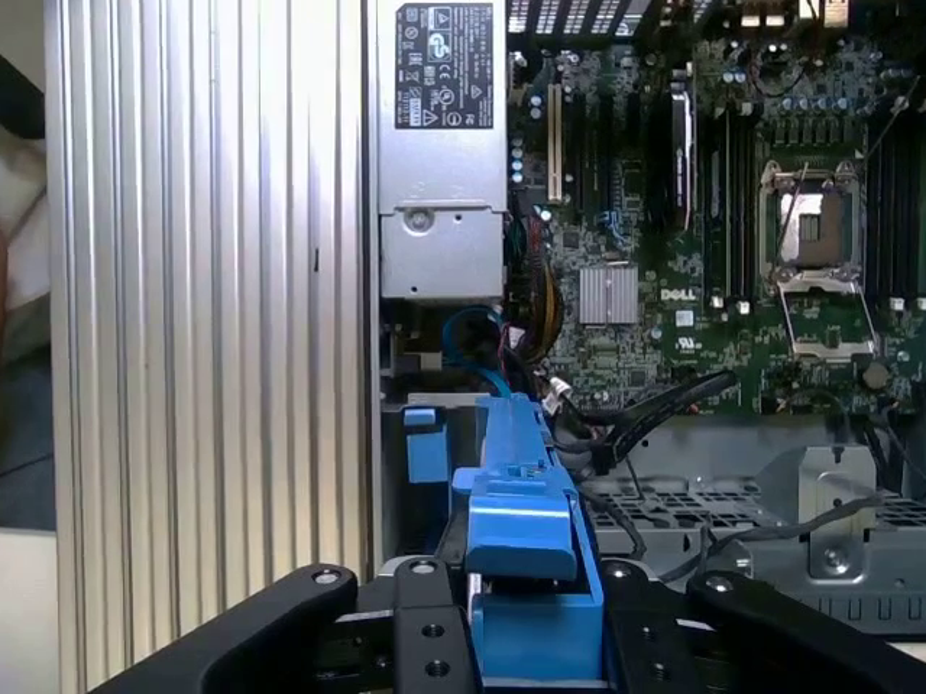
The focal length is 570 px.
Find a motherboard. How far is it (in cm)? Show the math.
Location: (725, 191)
Opposite edges: (716, 38), (716, 411)
Apparent size = 411 - 38 = 373 px
True size ≈ 27.8 cm
Depth = focal length * true size / apparent size = 570 * 27.8 / 373 = 42.5 cm
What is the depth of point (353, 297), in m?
0.46
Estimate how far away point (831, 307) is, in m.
0.43
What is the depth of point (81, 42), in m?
0.45
